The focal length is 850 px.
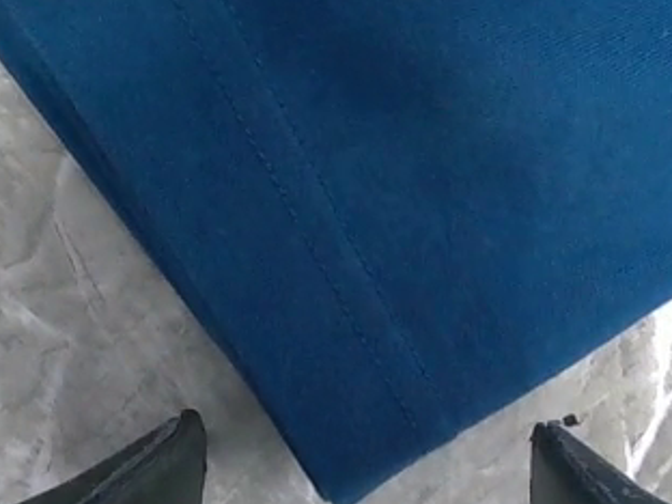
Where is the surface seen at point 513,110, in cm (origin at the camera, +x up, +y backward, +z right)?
(2.4, -14.7, 3.1)

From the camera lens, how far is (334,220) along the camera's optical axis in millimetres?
145

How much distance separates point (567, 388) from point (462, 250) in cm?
4.2

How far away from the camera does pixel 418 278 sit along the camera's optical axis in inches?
5.97

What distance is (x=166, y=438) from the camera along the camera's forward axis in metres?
0.132

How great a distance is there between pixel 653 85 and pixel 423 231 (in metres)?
0.049

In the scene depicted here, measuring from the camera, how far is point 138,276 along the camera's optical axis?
142mm

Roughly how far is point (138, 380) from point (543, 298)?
0.249 ft

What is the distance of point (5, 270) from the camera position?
0.136 metres

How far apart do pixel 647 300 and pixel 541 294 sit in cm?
2.5

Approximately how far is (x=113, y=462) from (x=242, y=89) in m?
0.060

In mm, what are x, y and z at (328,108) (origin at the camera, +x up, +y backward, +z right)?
(23, -140, -1)

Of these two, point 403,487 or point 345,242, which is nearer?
point 345,242

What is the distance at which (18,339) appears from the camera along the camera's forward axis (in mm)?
140

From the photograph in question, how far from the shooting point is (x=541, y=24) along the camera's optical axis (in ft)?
0.472

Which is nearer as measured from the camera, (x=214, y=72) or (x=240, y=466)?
(x=214, y=72)

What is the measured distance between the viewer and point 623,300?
0.540 feet

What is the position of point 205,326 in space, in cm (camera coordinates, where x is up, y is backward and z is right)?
(-1.3, -14.7, -2.2)

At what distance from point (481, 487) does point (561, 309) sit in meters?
0.043

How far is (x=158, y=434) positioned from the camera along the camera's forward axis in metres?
0.135

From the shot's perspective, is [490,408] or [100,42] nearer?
[100,42]
